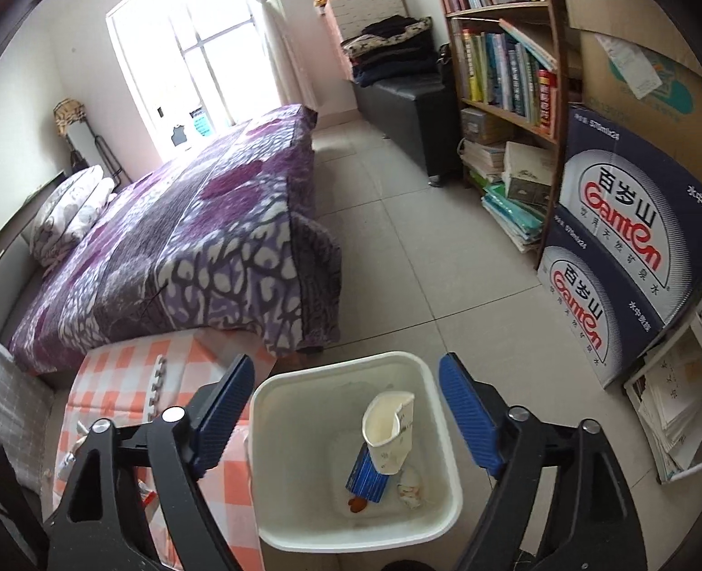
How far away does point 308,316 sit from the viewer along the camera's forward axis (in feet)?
1.560

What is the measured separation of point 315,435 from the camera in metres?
0.435

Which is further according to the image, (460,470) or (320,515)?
(460,470)

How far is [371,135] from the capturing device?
5.351ft

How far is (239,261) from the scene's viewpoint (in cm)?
42.0

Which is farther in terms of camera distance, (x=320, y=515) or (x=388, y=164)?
(x=388, y=164)

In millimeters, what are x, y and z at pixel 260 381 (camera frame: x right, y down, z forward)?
(-165, 176, 475)

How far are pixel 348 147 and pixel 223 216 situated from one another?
130.9 centimetres

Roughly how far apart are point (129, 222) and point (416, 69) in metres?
1.503

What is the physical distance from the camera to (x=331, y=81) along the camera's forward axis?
5.809ft

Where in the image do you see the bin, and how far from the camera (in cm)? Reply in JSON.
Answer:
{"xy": [276, 466], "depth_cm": 29.7}

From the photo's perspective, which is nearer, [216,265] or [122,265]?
[216,265]

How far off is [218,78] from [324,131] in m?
1.077

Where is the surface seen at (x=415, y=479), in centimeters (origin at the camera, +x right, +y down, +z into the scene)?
(11.4, 34.0, 39.8)

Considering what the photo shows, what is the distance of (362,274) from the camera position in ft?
2.629

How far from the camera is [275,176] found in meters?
0.566

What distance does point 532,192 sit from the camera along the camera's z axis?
1.832 feet

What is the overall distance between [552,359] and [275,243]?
0.614m
